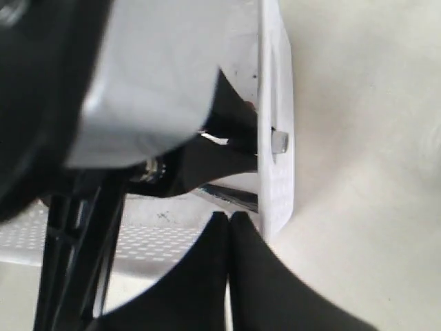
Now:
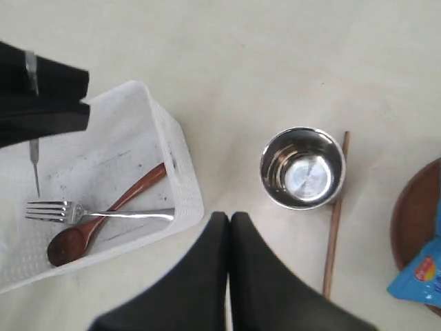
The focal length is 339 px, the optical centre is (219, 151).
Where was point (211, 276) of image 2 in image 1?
on the gripper
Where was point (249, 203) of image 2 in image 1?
[377, 187]
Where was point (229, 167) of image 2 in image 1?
[343, 117]
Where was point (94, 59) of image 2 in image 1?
out of view
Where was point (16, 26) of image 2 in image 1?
out of view
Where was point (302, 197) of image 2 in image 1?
out of view
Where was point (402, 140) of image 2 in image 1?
out of view
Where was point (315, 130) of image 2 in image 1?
out of view
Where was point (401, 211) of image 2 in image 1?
out of view
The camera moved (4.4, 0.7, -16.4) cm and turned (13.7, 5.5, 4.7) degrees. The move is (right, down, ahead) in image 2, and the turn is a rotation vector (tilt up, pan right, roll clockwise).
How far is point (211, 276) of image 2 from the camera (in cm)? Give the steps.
In image 1: it moves with the camera, so can't triangulate
Depth by eye ≈ 7.5 cm
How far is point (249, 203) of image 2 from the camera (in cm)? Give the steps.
In image 1: (377, 187)
Lens distortion: small
Corrected for the turn = (377, 187) rotated by (-13.7, -5.5, -4.7) degrees = (351, 257)
Disparity in x = 351 - 249 = 102 px
Pixels from centre = 351 - 219 = 132 px
Depth = (focal length × move right - pixels from centre × move ahead) / disparity = (339 × 4.4 - 132 × (-16.4)) / 102 = (1491.6 - (-2164.8)) / 102 = 3656.4 / 102 = 35.8 cm
